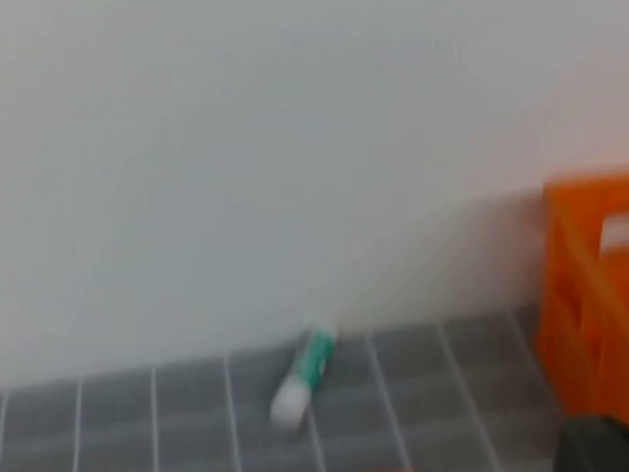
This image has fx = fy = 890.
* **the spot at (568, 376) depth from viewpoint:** 0.53 metres
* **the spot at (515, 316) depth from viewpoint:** 0.63 metres
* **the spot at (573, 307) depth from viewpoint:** 0.52 metres
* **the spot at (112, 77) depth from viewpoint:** 0.48 metres
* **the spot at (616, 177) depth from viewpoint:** 0.52 metres
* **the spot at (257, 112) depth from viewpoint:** 0.50 metres
